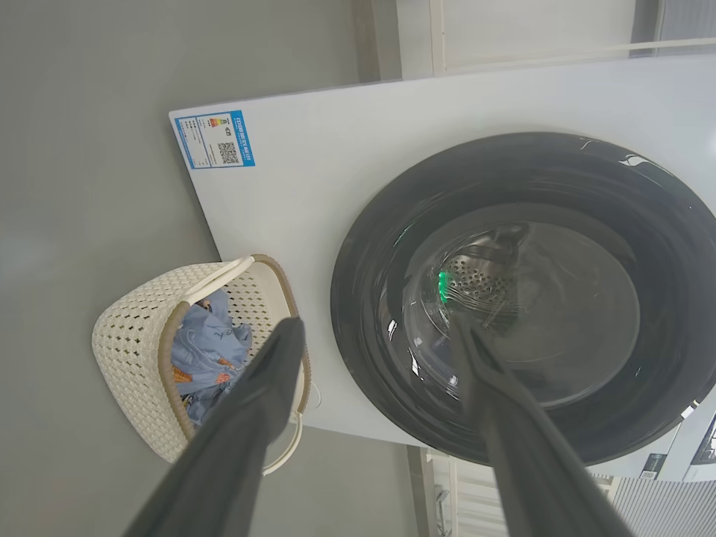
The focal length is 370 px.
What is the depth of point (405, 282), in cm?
47.0
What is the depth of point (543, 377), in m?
0.52
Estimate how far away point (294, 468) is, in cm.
80.6
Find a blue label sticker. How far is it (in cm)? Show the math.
Position in the image: (212, 133)
Edge pixels: (211, 113), (217, 167)
Size in the image = √((217 − 211)² + (167 − 113)²) = 54 px
Actual size ≈ 6.5 cm
Depth = focal length × actual size / size in the image = 370 × 6.5 / 54 = 44.5 cm
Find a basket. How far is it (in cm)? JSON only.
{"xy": [133, 334], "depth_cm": 36.9}
